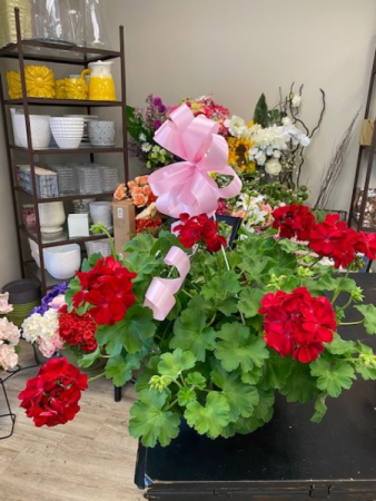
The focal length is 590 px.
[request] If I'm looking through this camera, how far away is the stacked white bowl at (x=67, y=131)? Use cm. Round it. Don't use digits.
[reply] two hundred fifty-eight centimetres
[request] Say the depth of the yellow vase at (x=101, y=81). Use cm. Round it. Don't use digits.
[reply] two hundred sixty-four centimetres
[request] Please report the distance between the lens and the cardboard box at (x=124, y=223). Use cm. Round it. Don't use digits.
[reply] two hundred fifty-eight centimetres
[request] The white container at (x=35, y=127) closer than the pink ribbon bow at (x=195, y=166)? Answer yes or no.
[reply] no
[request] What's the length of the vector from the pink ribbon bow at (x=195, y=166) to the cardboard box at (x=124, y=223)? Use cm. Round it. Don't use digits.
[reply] one hundred twenty-eight centimetres
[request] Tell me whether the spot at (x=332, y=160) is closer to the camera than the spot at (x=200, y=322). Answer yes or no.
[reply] no
